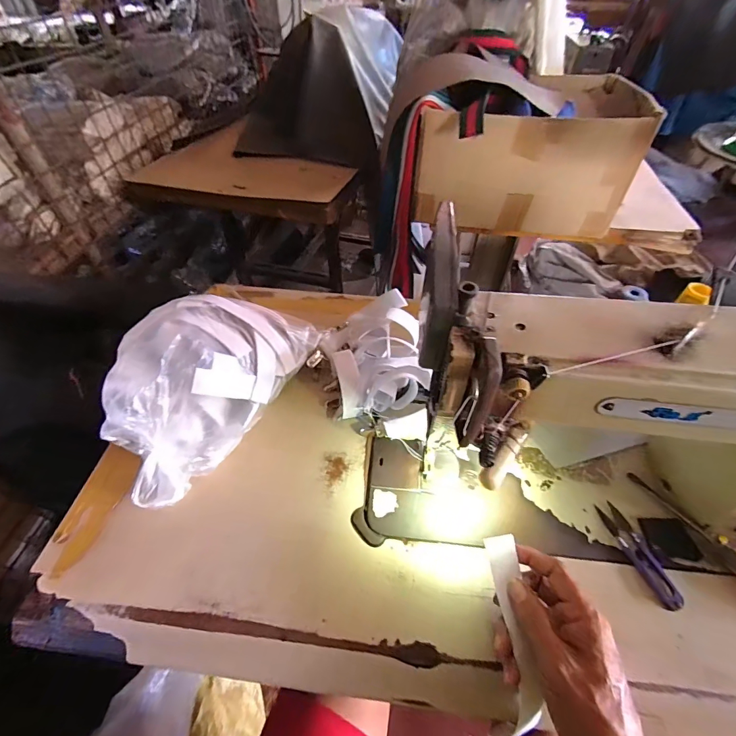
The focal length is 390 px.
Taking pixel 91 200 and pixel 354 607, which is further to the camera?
pixel 91 200

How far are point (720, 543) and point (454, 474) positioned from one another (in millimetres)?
258

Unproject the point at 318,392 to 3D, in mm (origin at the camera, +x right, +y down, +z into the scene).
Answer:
(-66, 33, 520)

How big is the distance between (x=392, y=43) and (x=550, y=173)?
1084mm

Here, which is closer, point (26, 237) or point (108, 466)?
point (108, 466)

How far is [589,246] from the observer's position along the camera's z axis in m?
1.654

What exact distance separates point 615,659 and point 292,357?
401mm

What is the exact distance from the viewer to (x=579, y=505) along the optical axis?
421 millimetres

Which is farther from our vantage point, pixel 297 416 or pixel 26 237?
pixel 26 237

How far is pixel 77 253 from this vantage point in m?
0.912

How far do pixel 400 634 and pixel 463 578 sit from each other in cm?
7.6

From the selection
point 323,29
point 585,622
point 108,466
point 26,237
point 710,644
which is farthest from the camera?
point 323,29

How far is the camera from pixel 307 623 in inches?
13.66

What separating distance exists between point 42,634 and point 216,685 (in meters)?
0.632

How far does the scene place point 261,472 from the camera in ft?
1.427

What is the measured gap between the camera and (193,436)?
1.384 feet

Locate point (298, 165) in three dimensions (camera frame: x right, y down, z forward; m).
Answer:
(-0.192, -0.558, 1.075)

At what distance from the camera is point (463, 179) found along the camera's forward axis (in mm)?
731

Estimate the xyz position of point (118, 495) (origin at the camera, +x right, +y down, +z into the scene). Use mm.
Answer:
(-271, 138, 423)

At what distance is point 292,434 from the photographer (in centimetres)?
46.8

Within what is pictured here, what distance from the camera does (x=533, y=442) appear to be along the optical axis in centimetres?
47.3

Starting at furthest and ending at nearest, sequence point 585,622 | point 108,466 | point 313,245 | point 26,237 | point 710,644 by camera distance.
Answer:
point 313,245 → point 26,237 → point 108,466 → point 710,644 → point 585,622

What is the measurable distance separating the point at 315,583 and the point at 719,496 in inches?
15.79
